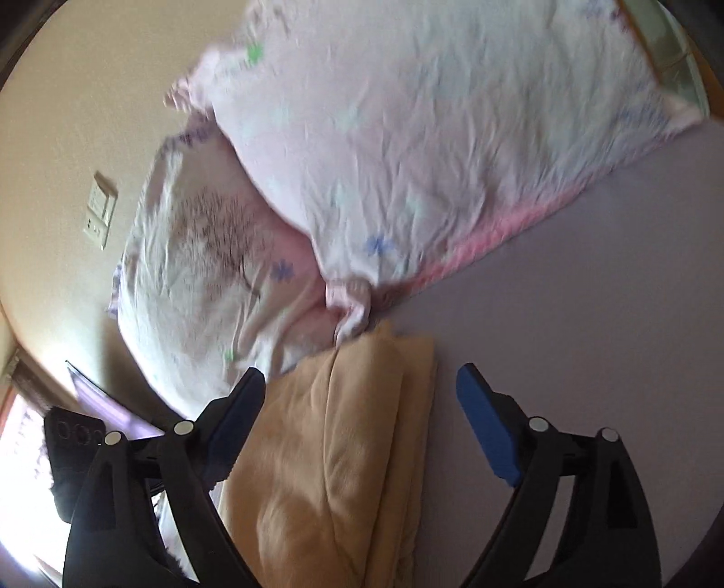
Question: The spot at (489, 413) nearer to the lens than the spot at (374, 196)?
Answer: Yep

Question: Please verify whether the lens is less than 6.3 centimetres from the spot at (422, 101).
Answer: Nope

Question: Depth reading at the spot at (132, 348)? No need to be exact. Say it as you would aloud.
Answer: Thirty-eight centimetres

